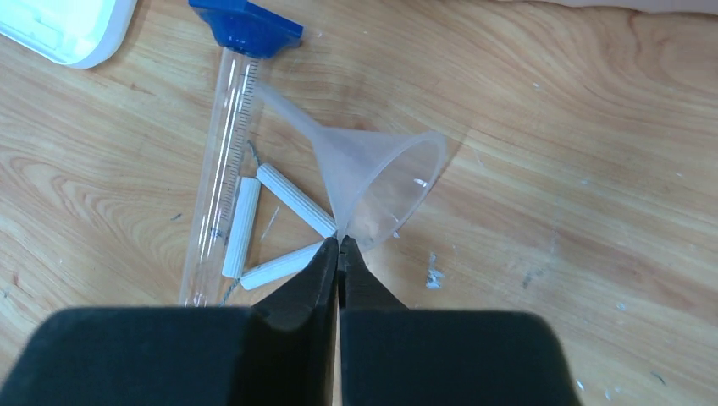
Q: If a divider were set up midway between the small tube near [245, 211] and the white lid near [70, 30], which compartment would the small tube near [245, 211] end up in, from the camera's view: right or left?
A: right
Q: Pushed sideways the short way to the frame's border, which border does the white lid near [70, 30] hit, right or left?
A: left
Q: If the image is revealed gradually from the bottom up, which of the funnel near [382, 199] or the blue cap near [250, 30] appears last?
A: the blue cap
